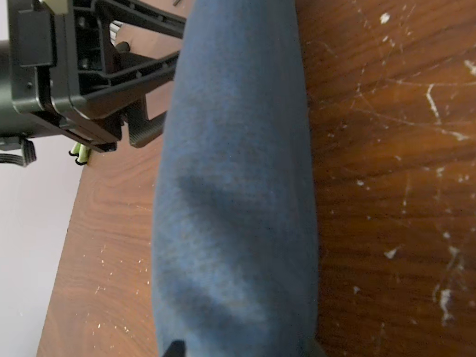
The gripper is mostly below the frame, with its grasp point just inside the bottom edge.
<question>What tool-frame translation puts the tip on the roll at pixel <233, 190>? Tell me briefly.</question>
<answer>Head 0.1 inches right, 1.6 inches up and 1.0 inches forward.</answer>
